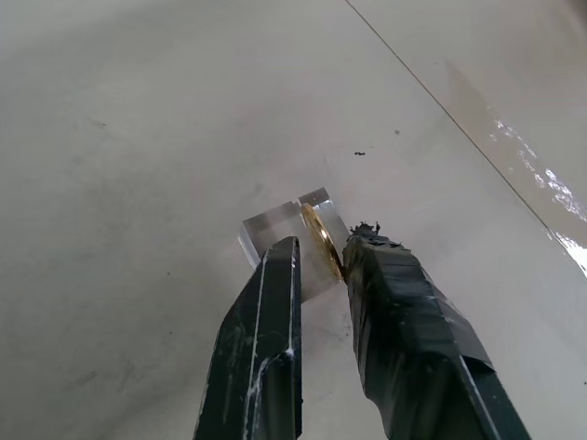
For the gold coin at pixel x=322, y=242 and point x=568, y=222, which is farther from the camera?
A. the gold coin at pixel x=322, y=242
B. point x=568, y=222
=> B.
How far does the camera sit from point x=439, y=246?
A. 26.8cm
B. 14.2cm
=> B.
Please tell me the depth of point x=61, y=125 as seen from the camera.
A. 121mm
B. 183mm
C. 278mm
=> A.
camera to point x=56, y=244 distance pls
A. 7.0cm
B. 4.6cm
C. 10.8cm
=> C.
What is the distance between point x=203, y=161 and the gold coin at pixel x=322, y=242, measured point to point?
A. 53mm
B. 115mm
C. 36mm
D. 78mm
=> A.
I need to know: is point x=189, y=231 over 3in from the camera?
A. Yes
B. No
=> A.
